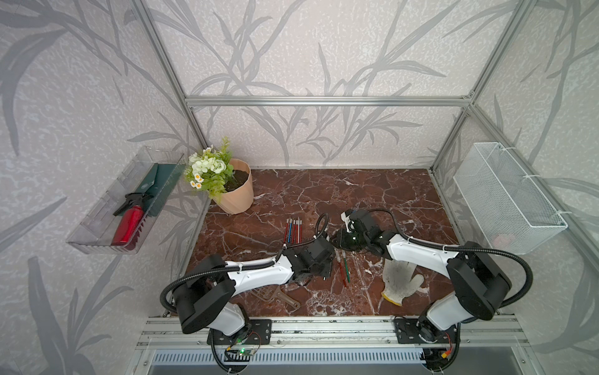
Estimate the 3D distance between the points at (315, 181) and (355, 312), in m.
0.617
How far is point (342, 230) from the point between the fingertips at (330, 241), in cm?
11.1
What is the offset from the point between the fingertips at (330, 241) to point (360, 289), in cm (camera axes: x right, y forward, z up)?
10.9, -3.3, -16.9
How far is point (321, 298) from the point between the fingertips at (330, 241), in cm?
20.4
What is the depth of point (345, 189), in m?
1.141
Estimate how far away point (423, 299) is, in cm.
82.3
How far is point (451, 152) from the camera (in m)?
1.138
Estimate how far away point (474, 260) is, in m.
0.499
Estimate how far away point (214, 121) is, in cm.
105.4
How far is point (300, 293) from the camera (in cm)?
83.6
